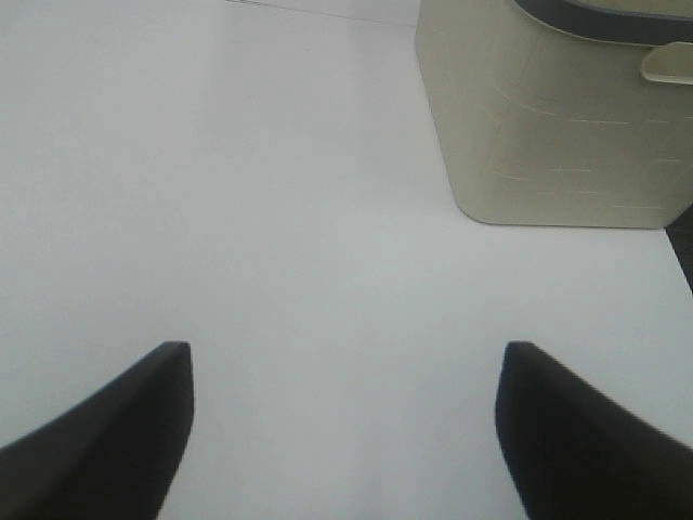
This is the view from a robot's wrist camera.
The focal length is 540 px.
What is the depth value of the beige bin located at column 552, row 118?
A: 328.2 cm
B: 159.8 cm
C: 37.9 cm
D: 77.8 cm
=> C
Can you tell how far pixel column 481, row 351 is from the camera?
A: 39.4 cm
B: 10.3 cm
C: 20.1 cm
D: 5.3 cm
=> A
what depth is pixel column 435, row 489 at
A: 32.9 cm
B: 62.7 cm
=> A
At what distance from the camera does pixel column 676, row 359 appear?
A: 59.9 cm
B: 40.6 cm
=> B
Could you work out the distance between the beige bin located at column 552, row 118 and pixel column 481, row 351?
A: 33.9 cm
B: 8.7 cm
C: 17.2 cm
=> C
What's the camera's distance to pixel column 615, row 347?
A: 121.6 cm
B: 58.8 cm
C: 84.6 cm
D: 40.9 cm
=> D
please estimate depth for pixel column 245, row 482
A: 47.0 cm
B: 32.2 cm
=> B
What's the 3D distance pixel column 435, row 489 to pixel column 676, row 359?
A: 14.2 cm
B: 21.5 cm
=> B
